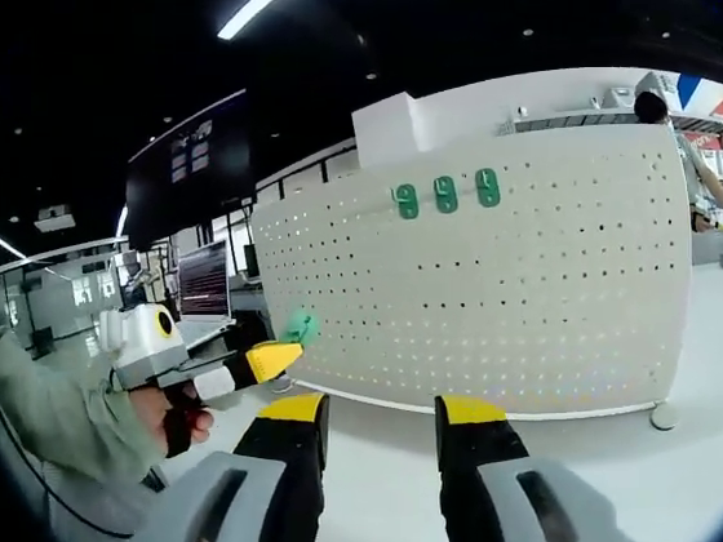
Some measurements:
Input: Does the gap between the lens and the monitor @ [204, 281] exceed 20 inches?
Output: Yes
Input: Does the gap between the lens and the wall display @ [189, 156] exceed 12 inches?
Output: Yes
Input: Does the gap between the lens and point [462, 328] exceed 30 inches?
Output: No
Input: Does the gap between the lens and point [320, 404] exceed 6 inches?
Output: No
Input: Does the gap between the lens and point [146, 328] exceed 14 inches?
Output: No
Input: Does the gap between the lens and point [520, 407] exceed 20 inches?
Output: No
